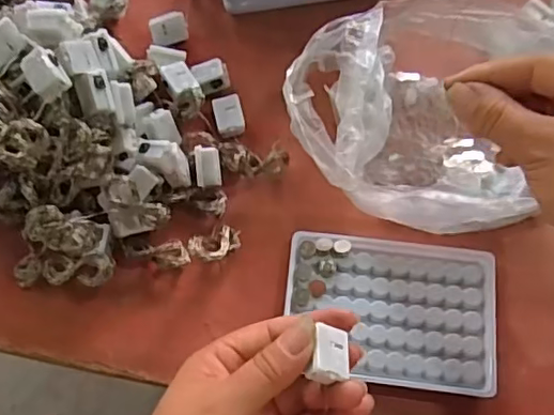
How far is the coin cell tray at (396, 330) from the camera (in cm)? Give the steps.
Opposite edges: (284, 302), (496, 326)
Actual size ≈ 13.5 cm
Size in pixels = sqrt((496 - 284)^2 + (326 - 302)^2) = 213 px
Focal length ≈ 600 px
Depth = focal length * actual size / size in pixels = 600 * 13.5 / 213 = 38.0 cm
